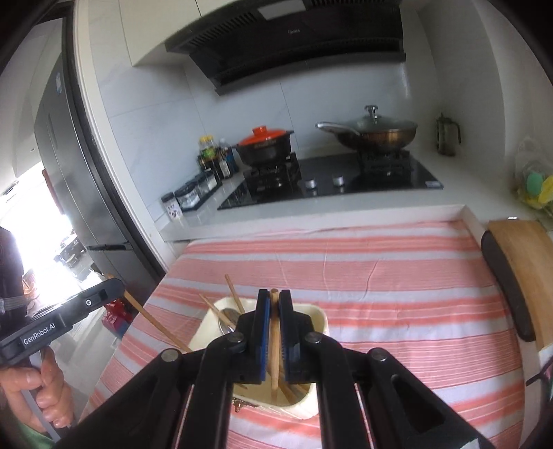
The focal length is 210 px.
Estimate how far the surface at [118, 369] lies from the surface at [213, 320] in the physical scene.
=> Somewhere around 35.7 cm.
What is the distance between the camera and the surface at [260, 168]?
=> It's 80.4 cm away.
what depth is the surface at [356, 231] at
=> Somewhere near 51.6 cm.
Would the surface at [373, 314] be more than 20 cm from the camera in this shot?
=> yes
